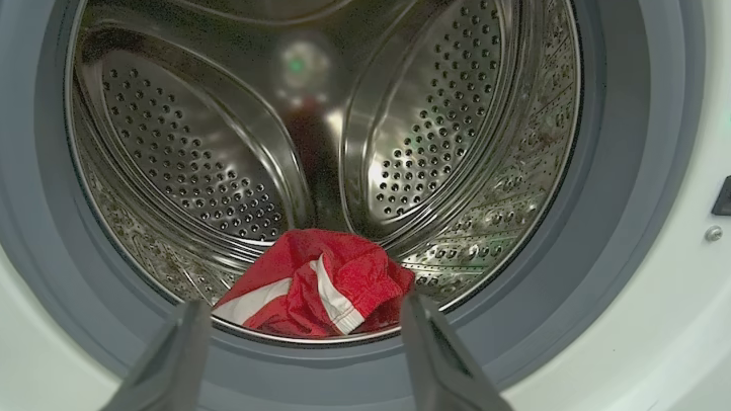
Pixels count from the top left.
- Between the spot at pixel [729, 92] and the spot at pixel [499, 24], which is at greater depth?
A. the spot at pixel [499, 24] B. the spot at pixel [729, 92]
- A. the spot at pixel [499, 24]
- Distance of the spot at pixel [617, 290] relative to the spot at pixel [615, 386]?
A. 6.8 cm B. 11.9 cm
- A. 6.8 cm
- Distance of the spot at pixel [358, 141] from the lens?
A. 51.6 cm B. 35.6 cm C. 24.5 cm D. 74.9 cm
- A. 51.6 cm
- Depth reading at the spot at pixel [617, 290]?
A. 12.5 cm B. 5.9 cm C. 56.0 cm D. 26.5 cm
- D. 26.5 cm
